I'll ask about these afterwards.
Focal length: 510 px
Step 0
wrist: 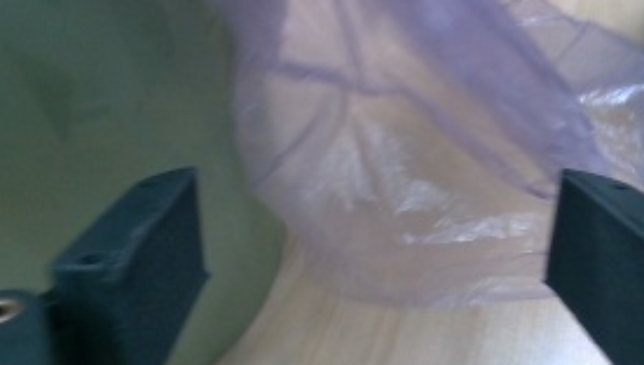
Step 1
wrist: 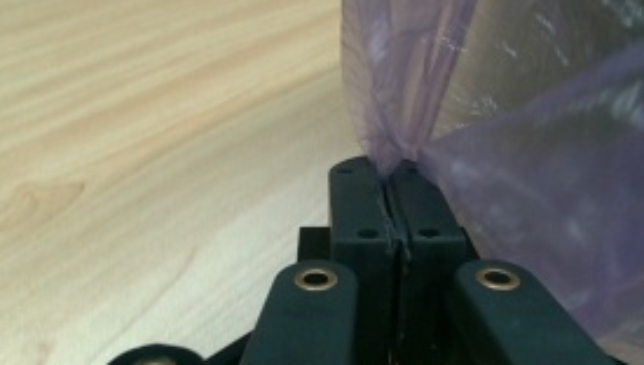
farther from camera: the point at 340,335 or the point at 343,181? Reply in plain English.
The point at 343,181 sits farther back.

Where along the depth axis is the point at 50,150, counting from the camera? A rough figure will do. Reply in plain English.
The camera is 10 inches from the point at 50,150.

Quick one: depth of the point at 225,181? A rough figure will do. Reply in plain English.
Looks like 10 inches.

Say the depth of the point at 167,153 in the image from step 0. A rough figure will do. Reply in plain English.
6 inches from the camera.

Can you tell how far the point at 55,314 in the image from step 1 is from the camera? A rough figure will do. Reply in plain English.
Estimated at 8 inches.

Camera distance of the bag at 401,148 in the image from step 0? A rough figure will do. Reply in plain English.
Somewhere near 10 inches.

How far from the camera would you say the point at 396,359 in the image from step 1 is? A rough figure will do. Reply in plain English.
About 3 inches from the camera.

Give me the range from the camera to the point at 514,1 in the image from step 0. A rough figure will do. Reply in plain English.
Its depth is about 13 inches.

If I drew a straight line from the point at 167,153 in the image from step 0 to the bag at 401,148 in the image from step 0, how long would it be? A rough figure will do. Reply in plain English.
About 5 inches apart.

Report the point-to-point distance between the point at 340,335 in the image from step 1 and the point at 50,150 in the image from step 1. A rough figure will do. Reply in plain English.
Roughly 9 inches in a straight line.

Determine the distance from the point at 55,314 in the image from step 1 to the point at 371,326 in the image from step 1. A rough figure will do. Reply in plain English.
It's about 6 inches.

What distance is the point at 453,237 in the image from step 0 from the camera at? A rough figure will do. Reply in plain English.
Its depth is about 9 inches.

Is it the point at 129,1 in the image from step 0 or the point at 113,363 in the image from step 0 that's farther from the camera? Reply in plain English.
The point at 129,1 in the image from step 0 sits farther back.

